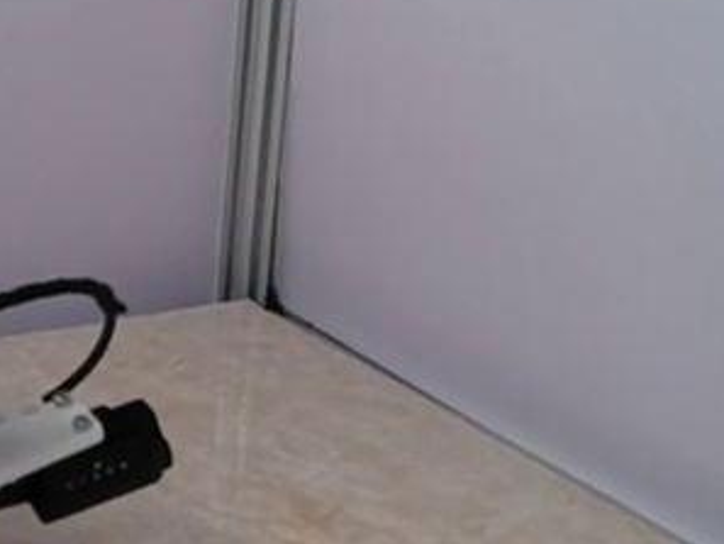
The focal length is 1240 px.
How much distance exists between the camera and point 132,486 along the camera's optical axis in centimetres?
42.9

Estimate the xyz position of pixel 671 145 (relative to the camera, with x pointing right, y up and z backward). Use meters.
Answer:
(0.175, 0.072, -0.703)

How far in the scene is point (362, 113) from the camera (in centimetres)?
91.0

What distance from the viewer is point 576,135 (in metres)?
0.756

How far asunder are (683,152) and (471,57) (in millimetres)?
176

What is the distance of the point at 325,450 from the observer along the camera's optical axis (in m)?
0.732

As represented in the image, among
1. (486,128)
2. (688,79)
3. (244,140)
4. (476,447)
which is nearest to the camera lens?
(688,79)

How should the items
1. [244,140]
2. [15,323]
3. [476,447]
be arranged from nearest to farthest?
[476,447] < [15,323] < [244,140]

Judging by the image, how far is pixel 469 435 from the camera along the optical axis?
0.774 meters

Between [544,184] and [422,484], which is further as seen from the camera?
[544,184]

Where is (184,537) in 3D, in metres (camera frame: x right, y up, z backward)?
(-0.090, -0.134, -0.616)

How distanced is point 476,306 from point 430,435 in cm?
11.1

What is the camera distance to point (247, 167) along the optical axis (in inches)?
38.94

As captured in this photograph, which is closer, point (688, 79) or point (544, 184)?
point (688, 79)

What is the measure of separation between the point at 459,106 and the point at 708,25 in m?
0.202

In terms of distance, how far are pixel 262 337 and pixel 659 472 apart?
1.003 ft

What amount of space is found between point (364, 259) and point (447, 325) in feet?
0.321

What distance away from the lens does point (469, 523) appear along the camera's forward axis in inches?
26.23

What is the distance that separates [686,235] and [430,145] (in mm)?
218

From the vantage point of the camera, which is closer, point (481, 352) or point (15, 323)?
point (481, 352)

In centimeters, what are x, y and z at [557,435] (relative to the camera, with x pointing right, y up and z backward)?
(12.5, -10.3, -79.2)

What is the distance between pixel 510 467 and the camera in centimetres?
73.9

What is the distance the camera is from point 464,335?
2.791 ft
